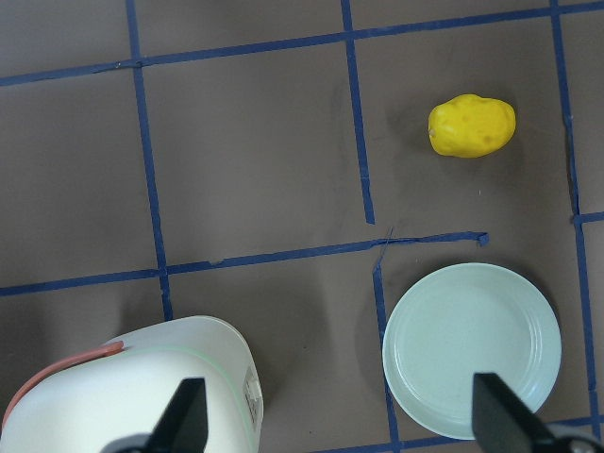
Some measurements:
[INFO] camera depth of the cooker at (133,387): 12.9 inches
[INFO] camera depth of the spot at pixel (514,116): 18.0 inches
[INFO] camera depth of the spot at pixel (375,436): 20.1 inches
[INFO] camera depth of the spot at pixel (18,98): 19.5 inches
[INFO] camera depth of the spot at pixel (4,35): 19.4 inches
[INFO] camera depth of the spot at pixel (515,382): 19.5 inches
